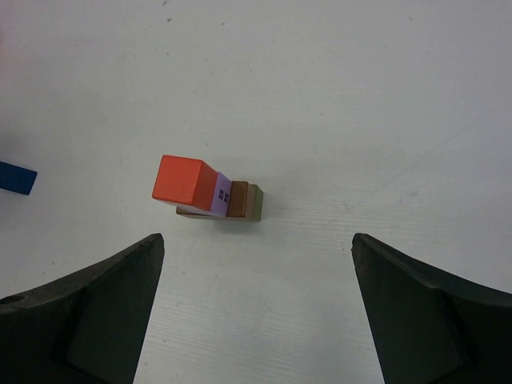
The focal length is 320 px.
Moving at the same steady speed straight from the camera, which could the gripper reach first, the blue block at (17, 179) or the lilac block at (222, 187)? the lilac block
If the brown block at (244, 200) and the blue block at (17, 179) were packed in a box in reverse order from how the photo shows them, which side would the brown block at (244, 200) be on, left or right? left
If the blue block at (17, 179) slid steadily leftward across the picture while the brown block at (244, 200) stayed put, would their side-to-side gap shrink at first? no
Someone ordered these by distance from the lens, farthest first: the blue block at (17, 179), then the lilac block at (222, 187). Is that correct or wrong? correct
